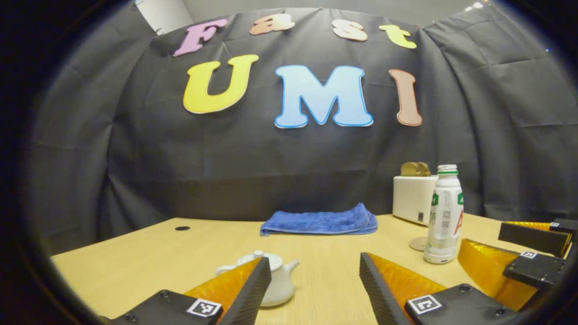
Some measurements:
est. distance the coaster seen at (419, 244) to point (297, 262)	0.320 m
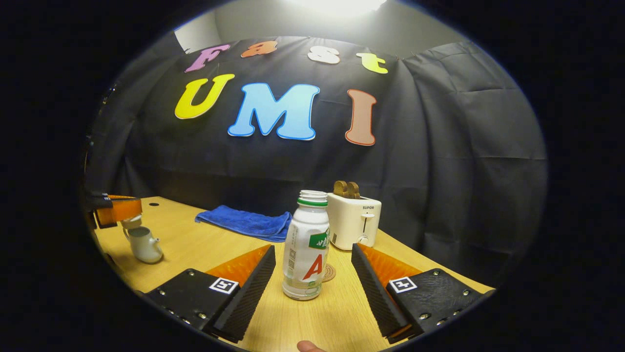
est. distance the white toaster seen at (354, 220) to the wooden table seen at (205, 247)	0.390 m
